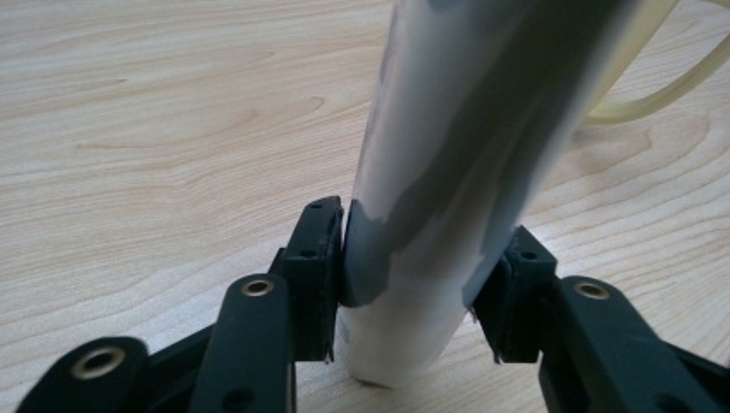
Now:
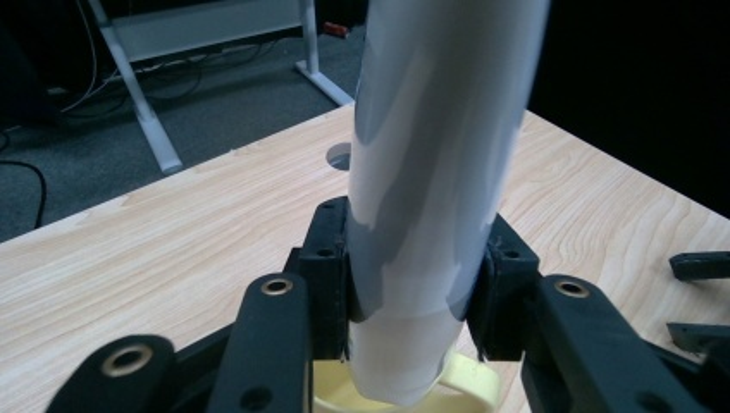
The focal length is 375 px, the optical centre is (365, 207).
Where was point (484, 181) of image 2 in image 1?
moved
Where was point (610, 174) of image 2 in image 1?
out of view
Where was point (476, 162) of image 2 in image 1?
moved
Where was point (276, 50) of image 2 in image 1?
out of view
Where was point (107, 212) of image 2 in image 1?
out of view
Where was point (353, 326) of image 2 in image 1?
on the gripper
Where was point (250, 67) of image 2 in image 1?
out of view
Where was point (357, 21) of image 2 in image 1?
out of view
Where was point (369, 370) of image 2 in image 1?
moved
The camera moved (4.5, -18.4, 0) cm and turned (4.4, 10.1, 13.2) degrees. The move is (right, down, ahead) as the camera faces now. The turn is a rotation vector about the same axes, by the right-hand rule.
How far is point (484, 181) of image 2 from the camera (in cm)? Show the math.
In image 1: it moved, so can't triangulate
Estimated depth ~ 6.2 cm
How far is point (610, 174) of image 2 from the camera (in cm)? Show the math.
In image 1: out of view, so can't triangulate
Estimated depth ~ 41.5 cm
